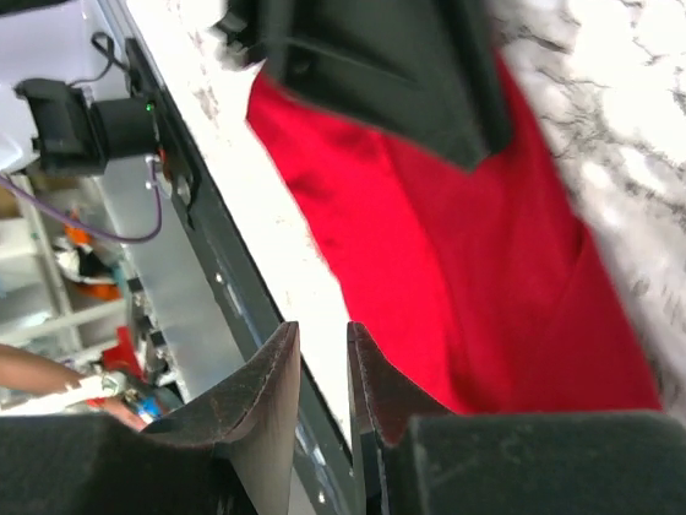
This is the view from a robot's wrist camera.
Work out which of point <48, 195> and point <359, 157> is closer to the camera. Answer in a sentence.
Point <359, 157> is the nearer one.
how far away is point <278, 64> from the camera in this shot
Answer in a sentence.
Point <278, 64> sits about 16.9 cm away.
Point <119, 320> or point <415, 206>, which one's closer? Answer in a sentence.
I'd say point <415, 206>.
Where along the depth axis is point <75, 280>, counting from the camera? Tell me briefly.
Approximately 212.3 cm.
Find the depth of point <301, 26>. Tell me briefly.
Approximately 16.1 cm.
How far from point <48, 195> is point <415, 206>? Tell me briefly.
Around 258.0 cm, point to point.
